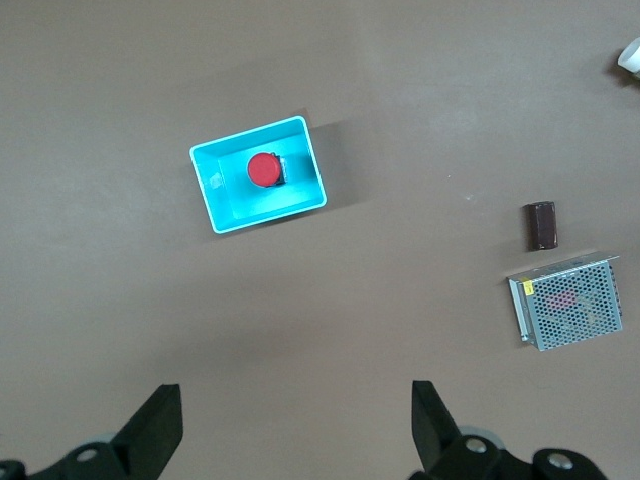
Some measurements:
**Question:** Range to the point at [149, 375]? (in meters) Tell me briefly.
**Answer:** It's about 0.584 m away.

**Question:** If I'm looking through this camera, how far away is the point at [46, 462]? (in meters) Tell me briefly.
**Answer:** Looks like 0.615 m.

**Question:** Now find how far the point at [221, 281] is from the point at [46, 462]. (in meters) Tell me briefly.
**Answer:** Best guess: 0.417 m.

**Question:** I'd like the distance from the camera to the point at [221, 281]. (in meters) Tell me briefly.
**Answer:** The camera is 0.557 m from the point at [221, 281].

